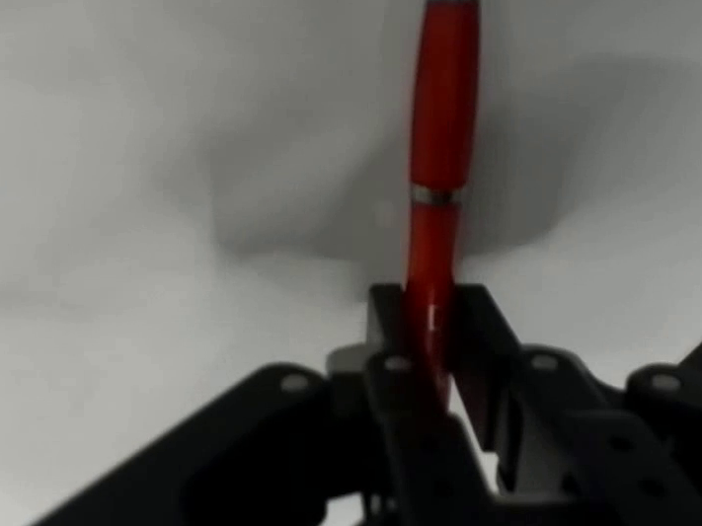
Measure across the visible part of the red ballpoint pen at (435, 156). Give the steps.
True span ≈ 1.2 cm
Edges: (410, 154), (469, 159)
Span in pixels = sqrt((469 - 410)^2 + (159 - 154)^2) = 59 px
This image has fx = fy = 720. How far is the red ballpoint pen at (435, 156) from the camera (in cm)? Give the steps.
Distance from the camera = focal length * true span / span in pixels = 720 * 1.2 / 59 = 14.6 cm
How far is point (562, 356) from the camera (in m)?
0.131
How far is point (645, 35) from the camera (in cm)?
16.7
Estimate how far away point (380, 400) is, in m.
0.116
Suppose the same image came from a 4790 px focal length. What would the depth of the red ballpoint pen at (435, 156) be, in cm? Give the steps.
Distance from the camera = focal length * true span / span in pixels = 4790 * 1.2 / 59 = 97.4 cm
